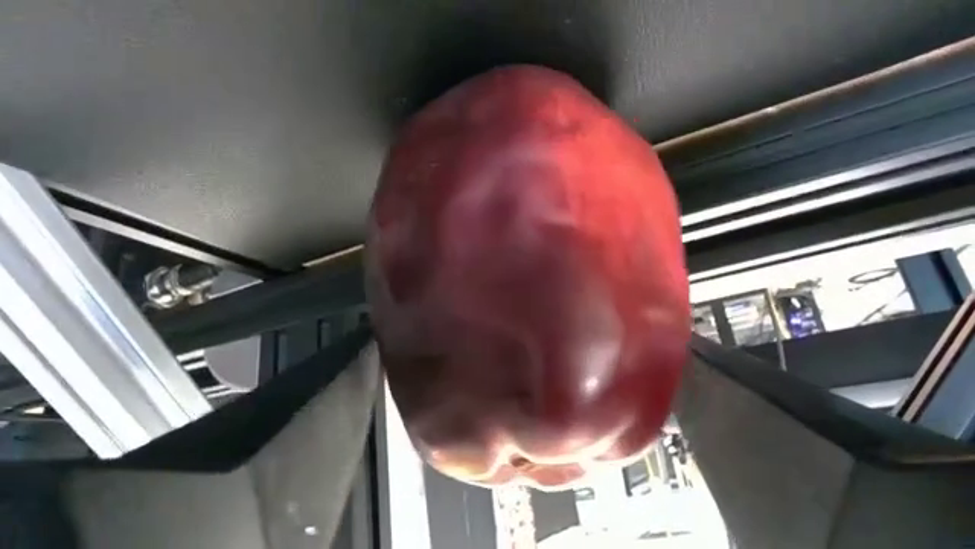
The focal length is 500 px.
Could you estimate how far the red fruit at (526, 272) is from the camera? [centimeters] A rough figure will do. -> Looks like 8 cm.
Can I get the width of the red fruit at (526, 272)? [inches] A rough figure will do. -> Close to 2 in.
